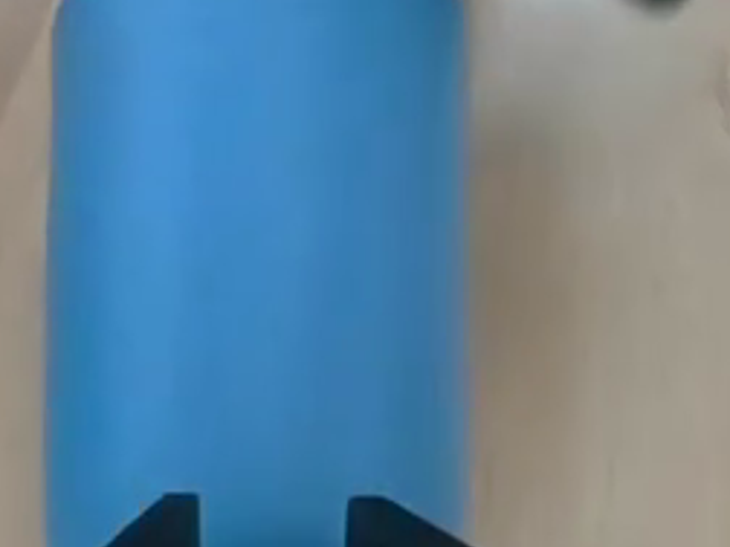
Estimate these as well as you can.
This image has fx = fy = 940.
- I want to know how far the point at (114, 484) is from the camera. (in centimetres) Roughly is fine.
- 12 cm
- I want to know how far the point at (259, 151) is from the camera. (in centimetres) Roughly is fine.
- 14 cm
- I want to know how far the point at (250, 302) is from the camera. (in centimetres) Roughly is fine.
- 13 cm
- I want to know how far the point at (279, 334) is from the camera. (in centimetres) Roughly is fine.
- 13 cm
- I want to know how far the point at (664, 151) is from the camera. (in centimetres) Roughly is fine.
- 26 cm
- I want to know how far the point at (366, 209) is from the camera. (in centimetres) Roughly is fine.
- 14 cm
